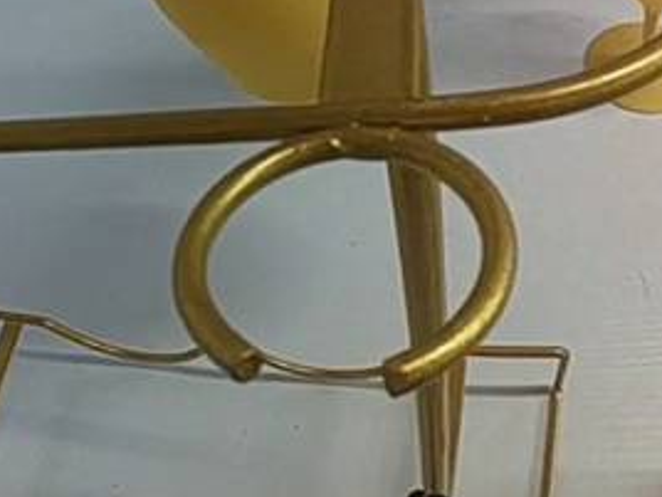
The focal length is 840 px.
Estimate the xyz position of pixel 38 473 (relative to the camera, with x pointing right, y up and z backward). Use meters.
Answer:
(-0.154, -0.127, -0.433)

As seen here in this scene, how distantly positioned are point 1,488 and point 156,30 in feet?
1.13

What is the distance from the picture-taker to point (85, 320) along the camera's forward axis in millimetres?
481

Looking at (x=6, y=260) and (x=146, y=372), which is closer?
(x=146, y=372)

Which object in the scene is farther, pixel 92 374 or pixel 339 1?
pixel 92 374

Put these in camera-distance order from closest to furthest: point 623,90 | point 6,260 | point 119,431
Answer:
point 623,90 < point 119,431 < point 6,260

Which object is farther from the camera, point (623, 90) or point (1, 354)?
point (1, 354)

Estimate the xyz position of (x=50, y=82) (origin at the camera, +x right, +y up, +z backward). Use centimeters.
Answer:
(-20.6, 12.1, -58.9)

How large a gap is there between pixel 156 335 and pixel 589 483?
0.25m

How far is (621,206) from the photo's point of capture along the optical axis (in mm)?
465

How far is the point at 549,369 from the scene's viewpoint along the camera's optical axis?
16.73 inches

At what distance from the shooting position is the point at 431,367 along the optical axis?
7.3 centimetres

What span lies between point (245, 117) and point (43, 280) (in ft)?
1.43

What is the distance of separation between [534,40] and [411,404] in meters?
0.25

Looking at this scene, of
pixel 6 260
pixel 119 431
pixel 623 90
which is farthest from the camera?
pixel 6 260

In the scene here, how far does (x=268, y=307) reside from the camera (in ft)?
1.54

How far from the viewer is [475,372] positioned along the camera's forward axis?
16.96 inches

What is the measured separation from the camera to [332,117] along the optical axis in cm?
9.5

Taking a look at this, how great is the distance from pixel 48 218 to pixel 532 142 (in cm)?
30.8

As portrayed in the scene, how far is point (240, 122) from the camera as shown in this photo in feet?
0.31

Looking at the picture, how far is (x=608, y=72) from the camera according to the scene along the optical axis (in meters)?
0.09

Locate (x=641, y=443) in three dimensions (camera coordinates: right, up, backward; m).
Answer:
(0.156, -0.099, -0.398)

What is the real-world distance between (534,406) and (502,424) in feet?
0.06
